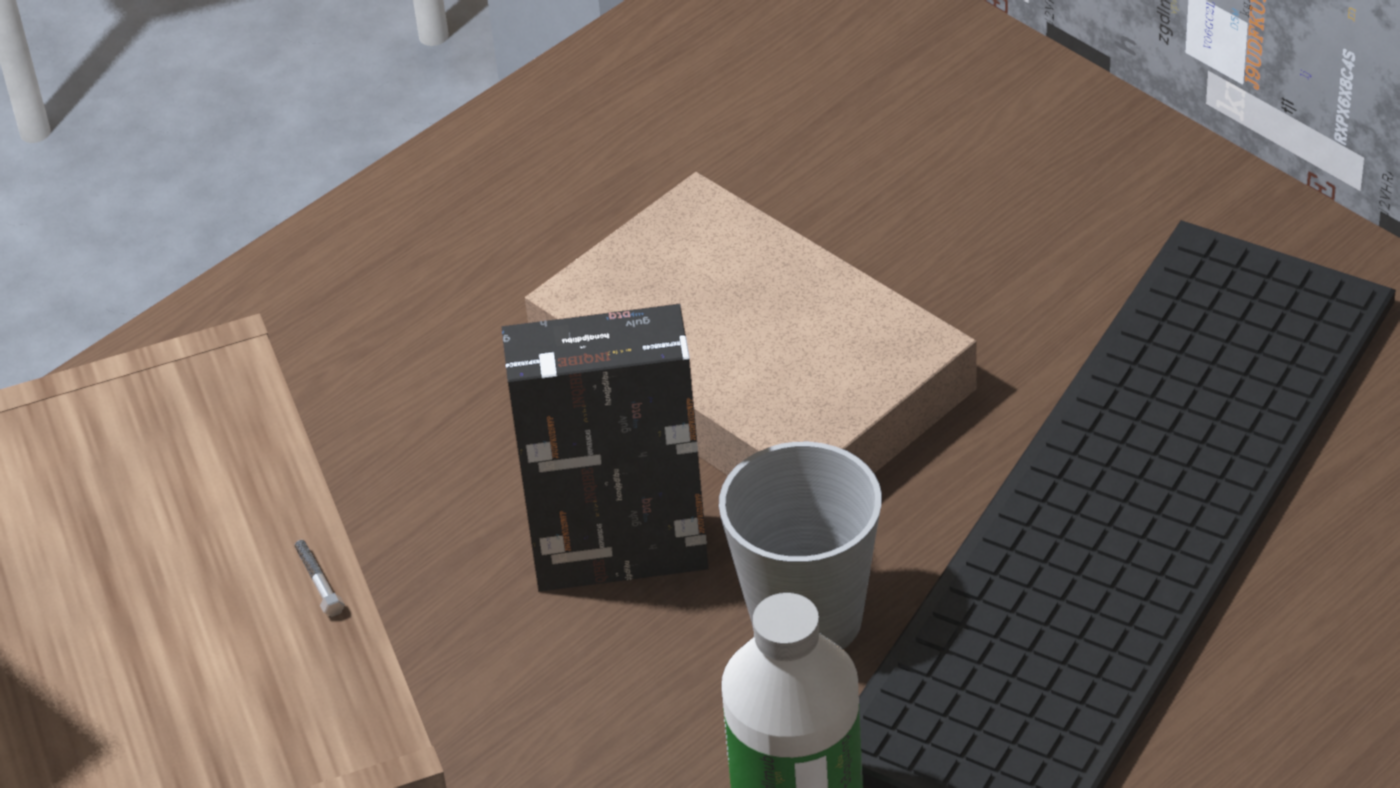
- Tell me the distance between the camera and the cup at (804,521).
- 1.7 meters
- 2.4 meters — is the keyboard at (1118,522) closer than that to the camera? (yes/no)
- Yes
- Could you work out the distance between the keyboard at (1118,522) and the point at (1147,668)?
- 0.1 meters
